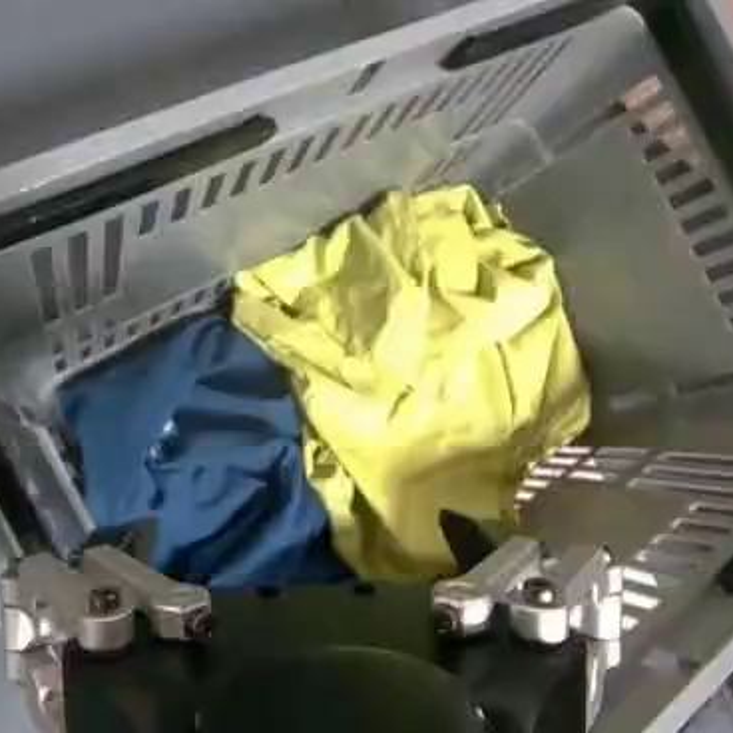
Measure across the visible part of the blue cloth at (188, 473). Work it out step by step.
Physical size ~ 13.0 cm
Edges: (87, 506), (300, 438)
Apparent size = sqrt((300 - 87)**2 + (506 - 438)**2) = 224 px
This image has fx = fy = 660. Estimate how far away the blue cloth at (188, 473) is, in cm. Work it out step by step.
Distance from the camera = focal length * physical size / apparent size = 660 * 13.0 / 224 = 38.3 cm
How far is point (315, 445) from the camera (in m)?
0.405
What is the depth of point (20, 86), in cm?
48.3
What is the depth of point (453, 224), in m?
0.435
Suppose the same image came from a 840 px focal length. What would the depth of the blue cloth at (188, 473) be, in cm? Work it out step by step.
Distance from the camera = focal length * physical size / apparent size = 840 * 13.0 / 224 = 48.8 cm
